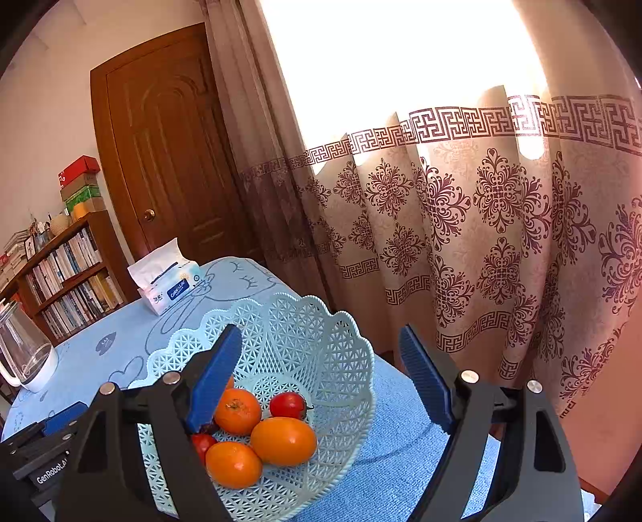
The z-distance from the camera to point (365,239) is 31.1 in.
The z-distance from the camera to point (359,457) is 4.9 in.
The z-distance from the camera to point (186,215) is 49.1 in.
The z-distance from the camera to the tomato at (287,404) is 6.1 in.
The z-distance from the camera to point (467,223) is 12.8 in.
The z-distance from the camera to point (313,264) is 44.4 in.
